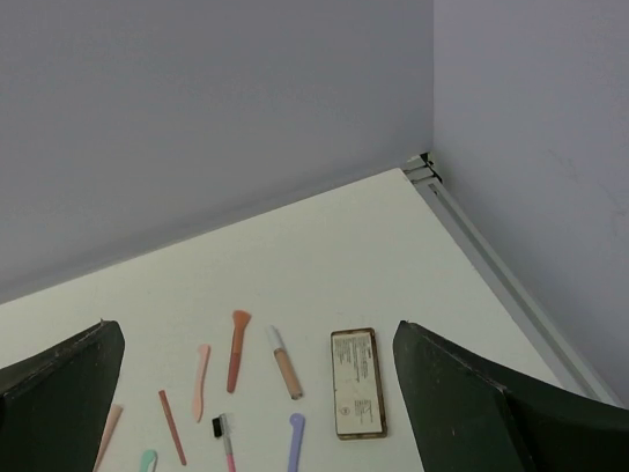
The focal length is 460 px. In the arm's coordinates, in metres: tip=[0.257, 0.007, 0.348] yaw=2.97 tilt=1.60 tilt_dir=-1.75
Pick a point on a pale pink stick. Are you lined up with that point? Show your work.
Pale pink stick: at (231, 465)
Going straight down, the gripper lands: below the image
Gap right in the image ≈ -0.129 m
Gap up in the image ≈ 0.086 m
Image right, in the arm's axes = (cos(yaw), sin(yaw)) = (cos(2.97), sin(2.97)) = (-0.985, 0.171)
Image up, in the arm's axes = (-sin(yaw), cos(yaw)) = (-0.171, -0.985)
Move = gap right * image right + gap up * image up = -0.129 * (-0.985, 0.171) + 0.086 * (-0.171, -0.985) = (0.112, -0.107) m
New position = tip + move = (0.257, 0.007) + (0.112, -0.107) = (0.369, -0.100) m
Length of the move = sqrt(0.112^2 + (-0.107)^2) = 0.155 m
Lined up (within 0.02 m)? 0.155 >= 0.02, so no
